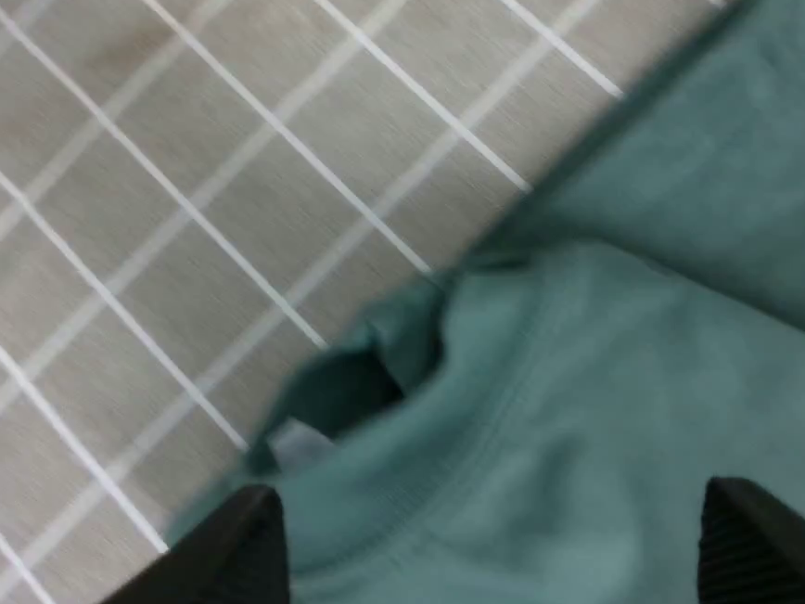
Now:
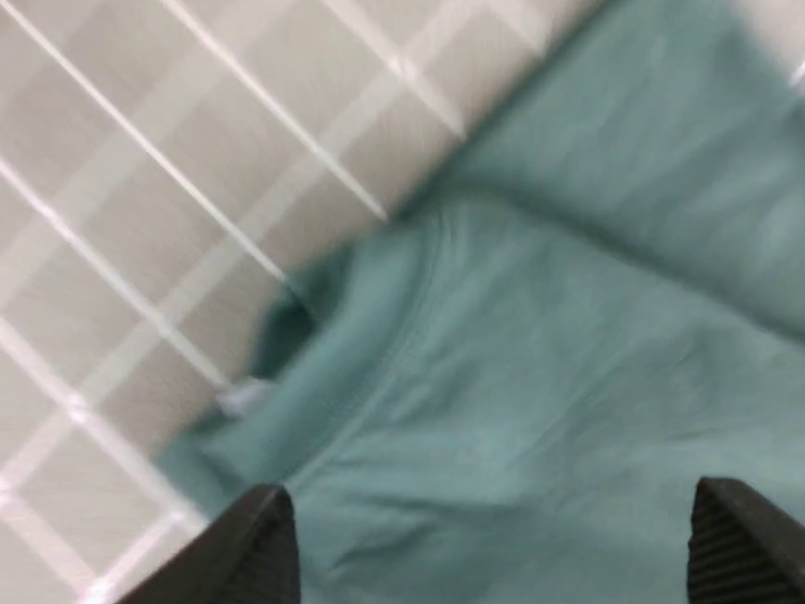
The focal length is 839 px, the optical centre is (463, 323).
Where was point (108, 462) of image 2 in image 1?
[127, 535]
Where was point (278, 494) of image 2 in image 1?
on the gripper
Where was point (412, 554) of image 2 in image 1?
out of view
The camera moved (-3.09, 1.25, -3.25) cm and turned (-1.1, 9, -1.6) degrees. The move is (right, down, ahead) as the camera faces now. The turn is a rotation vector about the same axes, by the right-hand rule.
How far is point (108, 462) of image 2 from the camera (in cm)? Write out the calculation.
In image 1: (127, 535)
Lens distortion: small
With the camera's turn undone = (127, 535) rotated by (1.1, -9, 1.6) degrees = (-42, 522)
Shift in x = -42 − 108 = -150 px
Pixels from centre = -42 − 463 = -505 px
Depth = (focal length × move right − pixels from centre × move ahead) ÷ shift = (839 × (-3.09) − (-505) × (-3.25)) ÷ (-150) = (-2592.51 − 1641.25) ÷ (-150) = -4233.76 ÷ (-150) = 28.2 cm
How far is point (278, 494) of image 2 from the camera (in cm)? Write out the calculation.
In image 1: it moves with the camera, so can't triangulate
Depth by eye ≈ 10.9 cm
